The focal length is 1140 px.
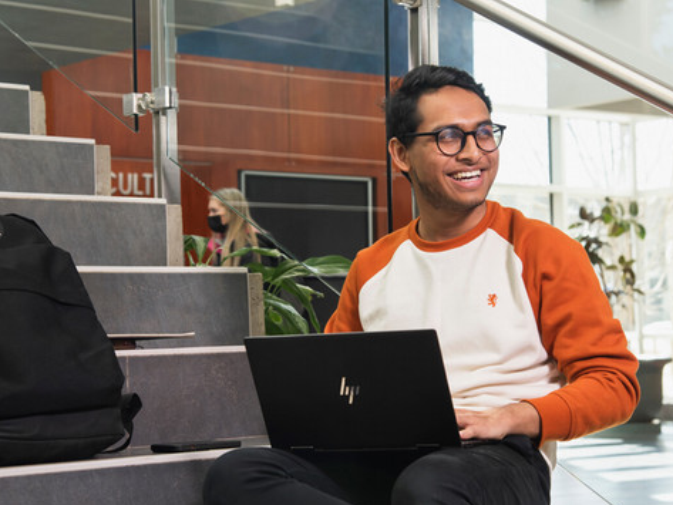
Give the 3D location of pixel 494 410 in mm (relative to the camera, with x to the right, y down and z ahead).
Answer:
(230, 230, 1667)

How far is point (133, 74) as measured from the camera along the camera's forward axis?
9.93ft

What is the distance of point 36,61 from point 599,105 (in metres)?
1.95

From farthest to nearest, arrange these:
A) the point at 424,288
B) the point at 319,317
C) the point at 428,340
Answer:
the point at 319,317
the point at 424,288
the point at 428,340

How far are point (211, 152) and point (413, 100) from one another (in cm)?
100

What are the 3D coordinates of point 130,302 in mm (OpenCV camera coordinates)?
(-446, 108, 2450)

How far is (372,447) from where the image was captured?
1683mm

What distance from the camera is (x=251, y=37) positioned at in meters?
2.69

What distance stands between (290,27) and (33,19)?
1.13m

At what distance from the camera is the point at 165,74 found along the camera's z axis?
296cm

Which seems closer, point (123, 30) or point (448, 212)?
point (448, 212)

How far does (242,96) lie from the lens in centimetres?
271

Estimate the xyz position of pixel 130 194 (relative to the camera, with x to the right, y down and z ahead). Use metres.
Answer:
(-1.24, -0.35, 6.82)

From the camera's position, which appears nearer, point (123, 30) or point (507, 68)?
point (507, 68)

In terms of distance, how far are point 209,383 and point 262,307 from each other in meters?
0.46

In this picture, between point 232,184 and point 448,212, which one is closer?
point 448,212

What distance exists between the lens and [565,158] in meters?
2.16

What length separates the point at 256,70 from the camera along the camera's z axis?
2.67m

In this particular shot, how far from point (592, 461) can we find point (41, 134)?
201 centimetres

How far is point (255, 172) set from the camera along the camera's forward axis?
105 inches

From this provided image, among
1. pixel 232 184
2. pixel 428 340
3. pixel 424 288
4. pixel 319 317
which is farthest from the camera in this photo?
pixel 319 317

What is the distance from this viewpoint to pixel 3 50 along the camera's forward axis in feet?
11.8

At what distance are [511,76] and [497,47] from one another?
65mm
